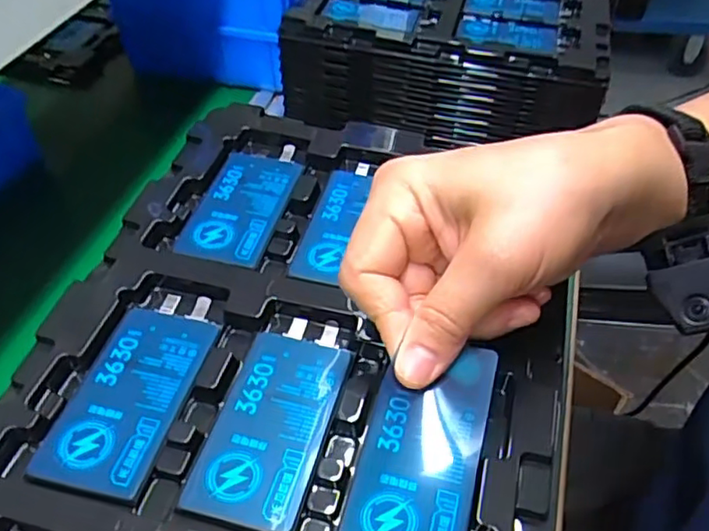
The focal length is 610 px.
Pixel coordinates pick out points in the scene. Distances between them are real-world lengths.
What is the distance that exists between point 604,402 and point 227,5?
68.5 centimetres

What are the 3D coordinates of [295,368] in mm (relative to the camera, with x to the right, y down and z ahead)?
(-25, 44, 253)

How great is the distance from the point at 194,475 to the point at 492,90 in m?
0.417

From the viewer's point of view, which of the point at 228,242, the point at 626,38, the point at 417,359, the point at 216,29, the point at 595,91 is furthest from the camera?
the point at 626,38

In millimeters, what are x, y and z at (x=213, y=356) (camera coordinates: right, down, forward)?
(-59, 38, 252)

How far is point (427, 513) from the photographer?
0.209 meters

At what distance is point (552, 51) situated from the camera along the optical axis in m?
0.519

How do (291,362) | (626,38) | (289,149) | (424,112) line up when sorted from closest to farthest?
1. (291,362)
2. (289,149)
3. (424,112)
4. (626,38)

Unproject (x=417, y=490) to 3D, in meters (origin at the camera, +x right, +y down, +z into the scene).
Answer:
(0.023, 0.083, 0.215)

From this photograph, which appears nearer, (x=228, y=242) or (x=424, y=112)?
(x=228, y=242)

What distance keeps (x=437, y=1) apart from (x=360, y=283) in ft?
1.470

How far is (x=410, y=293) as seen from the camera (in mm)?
243

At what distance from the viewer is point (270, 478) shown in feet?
0.713

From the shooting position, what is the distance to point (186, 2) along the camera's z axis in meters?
0.599

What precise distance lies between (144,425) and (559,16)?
0.517 meters

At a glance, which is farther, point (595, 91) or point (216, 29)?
point (216, 29)

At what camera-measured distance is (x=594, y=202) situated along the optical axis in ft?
0.716

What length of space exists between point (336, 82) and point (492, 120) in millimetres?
141

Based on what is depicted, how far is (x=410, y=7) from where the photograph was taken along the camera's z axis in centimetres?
58.4

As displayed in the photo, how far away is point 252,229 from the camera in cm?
31.2

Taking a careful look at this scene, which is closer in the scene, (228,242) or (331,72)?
(228,242)

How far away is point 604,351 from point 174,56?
0.702 metres

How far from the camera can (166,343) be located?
261 millimetres
